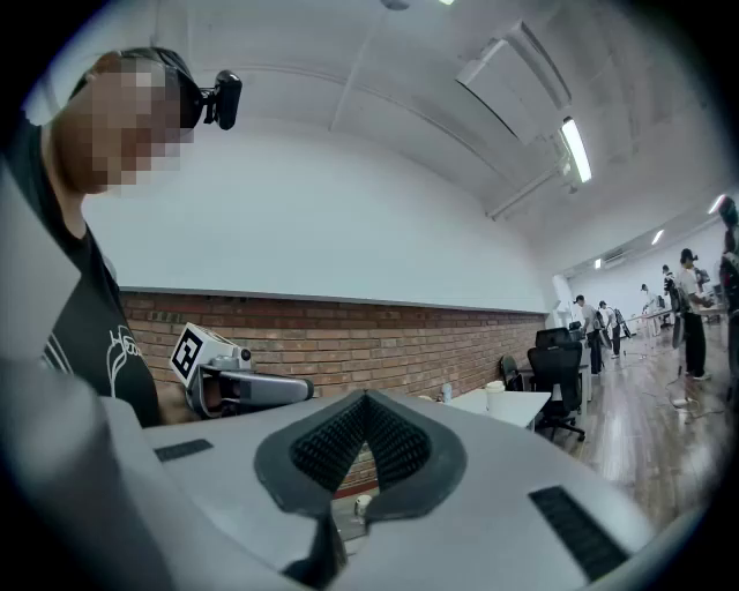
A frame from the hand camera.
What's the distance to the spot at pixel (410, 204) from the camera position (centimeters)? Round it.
130 centimeters.
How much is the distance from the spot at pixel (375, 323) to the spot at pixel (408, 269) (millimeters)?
393 millimeters.
